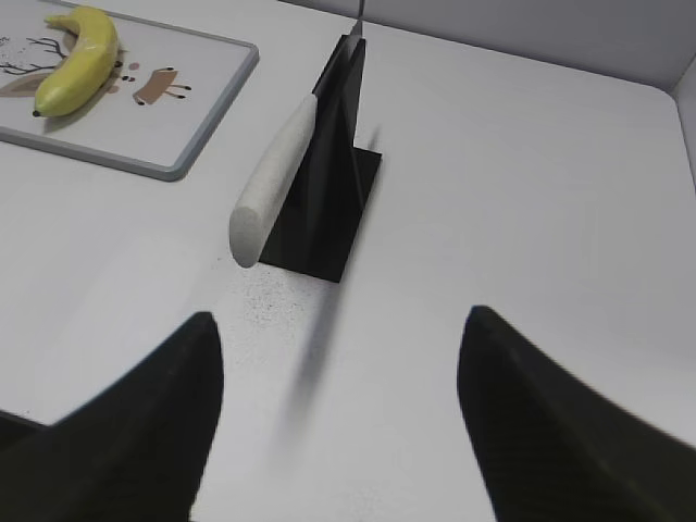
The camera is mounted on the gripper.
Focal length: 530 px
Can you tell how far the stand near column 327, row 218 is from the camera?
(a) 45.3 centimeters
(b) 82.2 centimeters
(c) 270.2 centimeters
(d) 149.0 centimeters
(a)
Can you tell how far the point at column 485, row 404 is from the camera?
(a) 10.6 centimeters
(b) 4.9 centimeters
(a)
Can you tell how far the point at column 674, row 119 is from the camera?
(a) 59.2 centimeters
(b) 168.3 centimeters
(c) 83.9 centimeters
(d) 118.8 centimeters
(a)
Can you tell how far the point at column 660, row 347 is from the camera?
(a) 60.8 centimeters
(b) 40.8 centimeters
(b)
